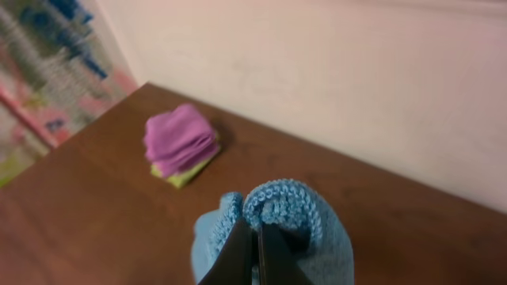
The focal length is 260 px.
Q1. Compared to 4 inches, is the cloth at (180, 139) wider? Reply YES or NO.
A1. YES

Q2. Give me the depth of the cloth at (180, 139). Answer in a sentence.
A2. The estimated depth of the cloth at (180, 139) from the camera is 24.4 inches.

